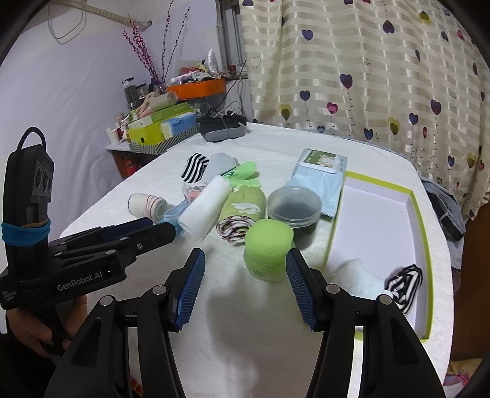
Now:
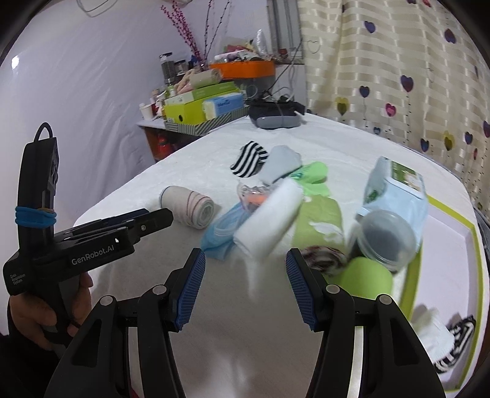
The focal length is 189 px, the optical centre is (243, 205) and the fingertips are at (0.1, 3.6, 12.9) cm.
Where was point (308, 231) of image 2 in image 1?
[229, 209]
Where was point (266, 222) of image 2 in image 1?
[201, 208]
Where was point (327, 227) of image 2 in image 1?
[245, 205]
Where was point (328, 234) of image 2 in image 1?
[243, 209]
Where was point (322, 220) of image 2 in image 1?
[243, 201]
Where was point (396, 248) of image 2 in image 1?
[297, 210]
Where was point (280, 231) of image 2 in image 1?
[213, 213]
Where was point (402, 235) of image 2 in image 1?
[304, 200]
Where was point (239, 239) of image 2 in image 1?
[182, 222]
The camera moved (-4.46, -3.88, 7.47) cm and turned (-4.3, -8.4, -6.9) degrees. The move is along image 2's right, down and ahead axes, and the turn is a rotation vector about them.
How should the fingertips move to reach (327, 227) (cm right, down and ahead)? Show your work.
In image 1: (245, 205)
Lens distortion: too large to triangulate
Depth by eye: about 17.7 cm
Right of the camera: about 8.5 cm
Down from the camera: about 2.3 cm
From the fingertips = (right, down, depth) - fingertips = (8.5, 2.3, 17.7) - (0.1, 3.6, 12.9) = (8.4, -1.3, 4.8) cm
Between the fingers? no
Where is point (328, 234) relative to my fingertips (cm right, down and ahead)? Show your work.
In image 1: (243, 209)
Lens distortion: too large to triangulate
Depth by eye: about 16.7 cm
Right of the camera: about 8.2 cm
Down from the camera: about 2.8 cm
From the fingertips = (right, down, depth) - fingertips = (8.2, 2.8, 16.7) - (0.1, 3.6, 12.9) = (8.1, -0.8, 3.8) cm
Between the fingers? no
